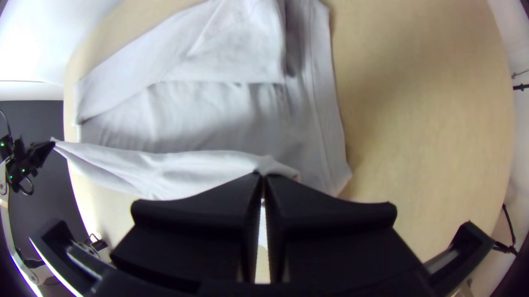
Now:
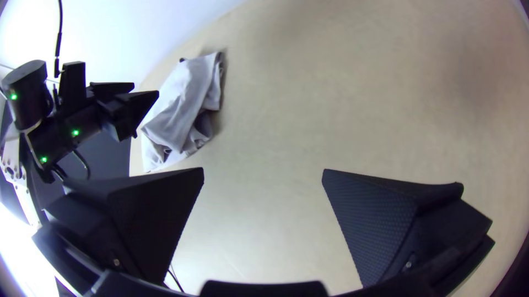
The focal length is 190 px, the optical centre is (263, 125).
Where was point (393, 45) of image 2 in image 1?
[331, 39]
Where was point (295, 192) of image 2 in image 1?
hidden
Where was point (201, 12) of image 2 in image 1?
out of view
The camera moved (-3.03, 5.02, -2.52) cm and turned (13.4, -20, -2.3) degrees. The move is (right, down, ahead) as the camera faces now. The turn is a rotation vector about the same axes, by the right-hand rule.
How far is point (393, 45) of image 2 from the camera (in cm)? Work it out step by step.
Same point in image 1: (331, 39)
Lens distortion: too large to triangulate
Estimated depth ~ 16.5 cm
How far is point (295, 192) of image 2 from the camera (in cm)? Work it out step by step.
Same point in image 1: hidden, so can't triangulate
Estimated depth ~ 21.0 cm
